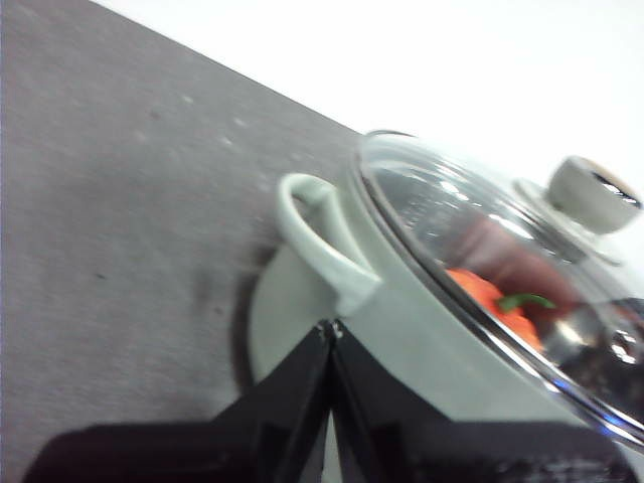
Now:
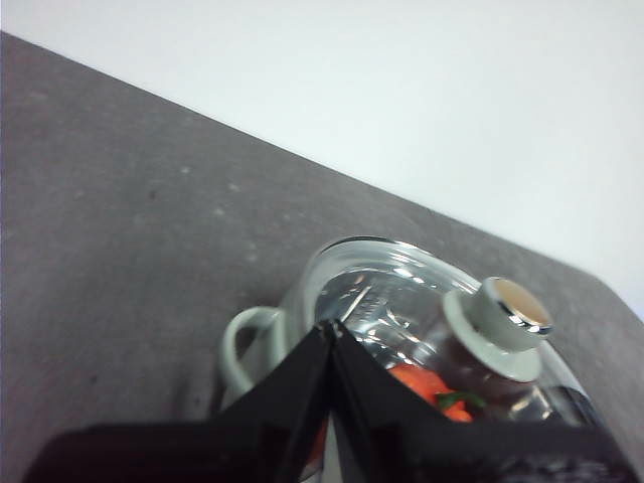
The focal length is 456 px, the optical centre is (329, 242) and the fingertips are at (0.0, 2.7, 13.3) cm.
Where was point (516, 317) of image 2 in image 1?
[612, 186]
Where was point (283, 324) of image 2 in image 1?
[338, 199]
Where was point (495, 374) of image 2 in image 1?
[581, 254]
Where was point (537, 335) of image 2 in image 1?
[633, 207]
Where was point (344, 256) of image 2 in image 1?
[384, 154]
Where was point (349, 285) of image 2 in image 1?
[391, 189]
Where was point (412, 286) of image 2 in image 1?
[453, 202]
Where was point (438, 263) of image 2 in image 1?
[481, 176]
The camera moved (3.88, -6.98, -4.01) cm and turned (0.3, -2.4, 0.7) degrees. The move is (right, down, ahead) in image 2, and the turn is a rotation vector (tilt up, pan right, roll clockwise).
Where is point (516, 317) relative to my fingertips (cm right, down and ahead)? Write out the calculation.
In image 1: (612, 186)
Lens distortion: small
Corrected for the turn = (612, 186) rotated by (-0.3, 2.4, -0.7) degrees = (638, 183)
Parallax in y = 183 − 317 = -134 px
Pixels from centre = 183 − 242 = -59 px
Depth = (focal length × move down − pixels from centre × move ahead) ÷ parallax = (456 × (-6.98) − (-59) × (-4.01)) ÷ (-134) = (-3182.88 − 236.59) ÷ (-134) = -3419.47 ÷ (-134) = 25.5 cm
Right of the camera = (x − centre x) × depth ÷ focal length = (516 − 329) × 25.5 ÷ 456 = 10.5 cm
Down from the camera = (y − centre y) × depth ÷ focal length = (317 − 242) × 25.5 ÷ 456 = 4.2 cm
Offset = (right, down, depth) − fingertips = (10.5, 4.2, 25.5) − (0.0, 2.7, 13.3) = (10.5, 1.5, 12.2) cm
Between the fingers? no
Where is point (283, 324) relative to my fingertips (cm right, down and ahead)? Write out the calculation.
In image 1: (338, 199)
Lens distortion: small
Corrected for the turn = (338, 199) rotated by (-0.3, 2.4, -0.7) degrees = (357, 201)
Parallax in y = 201 − 324 = -123 px
Pixels from centre = 201 − 242 = -41 px
Depth = (focal length × move down − pixels from centre × move ahead) ÷ parallax = (456 × (-6.98) − (-41) × (-4.01)) ÷ (-123) = (-3182.88 − 164.41) ÷ (-123) = -3347.29 ÷ (-123) = 27.2 cm
Right of the camera = (x − centre x) × depth ÷ focal length = (283 − 329) × 27.2 ÷ 456 = -2.7 cm
Down from the camera = (y − centre y) × depth ÷ focal length = (324 − 242) × 27.2 ÷ 456 = 4.9 cm
Offset = (right, down, depth) − fingertips = (-2.7, 4.9, 27.2) − (0.0, 2.7, 13.3) = (-2.7, 2.2, 13.9) cm
Between the fingers? no
